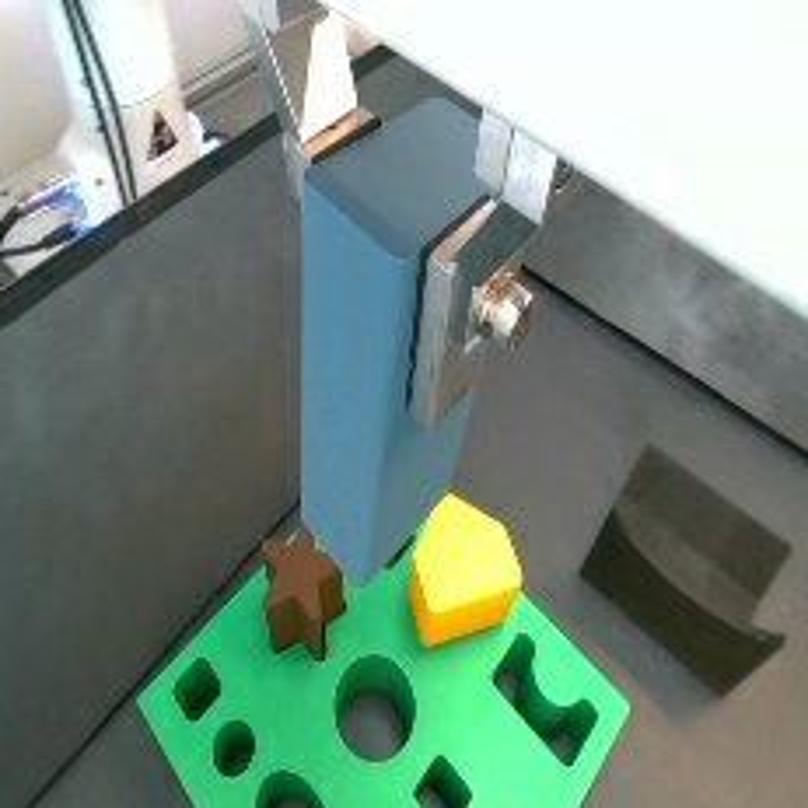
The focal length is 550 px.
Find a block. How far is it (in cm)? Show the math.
Location: (466, 575)
Endpoints: (409, 581), (512, 546)
Apparent size = √((512 - 409)² + (581 - 546)²) = 109 px
Real size ≈ 6.8 cm
Distance from the camera = focal length · real size / apparent size = 550 · 6.8 / 109 = 34.3 cm
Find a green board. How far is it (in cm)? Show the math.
Location: (512, 725)
Endpoints: (148, 724), (620, 724)
Apparent size = 620 - 148 = 472 px
Real size ≈ 30.3 cm
Distance from the camera = focal length · real size / apparent size = 550 · 30.3 / 472 = 35.3 cm
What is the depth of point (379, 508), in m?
0.165
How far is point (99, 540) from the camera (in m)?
0.392
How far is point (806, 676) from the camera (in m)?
0.413
